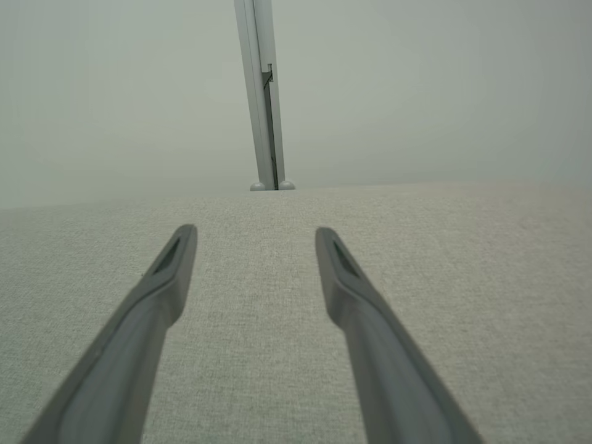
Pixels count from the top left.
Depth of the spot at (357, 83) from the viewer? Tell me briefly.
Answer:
Approximately 0.60 m.
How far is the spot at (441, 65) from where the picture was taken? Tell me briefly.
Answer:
0.57 m.
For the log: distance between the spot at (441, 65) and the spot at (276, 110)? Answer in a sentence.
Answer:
They're about 0.31 m apart.
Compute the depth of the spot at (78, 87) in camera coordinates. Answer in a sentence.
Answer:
I'd estimate 0.61 m.
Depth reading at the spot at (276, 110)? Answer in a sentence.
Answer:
That's 0.63 m.
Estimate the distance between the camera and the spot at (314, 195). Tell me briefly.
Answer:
About 0.40 m from the camera.
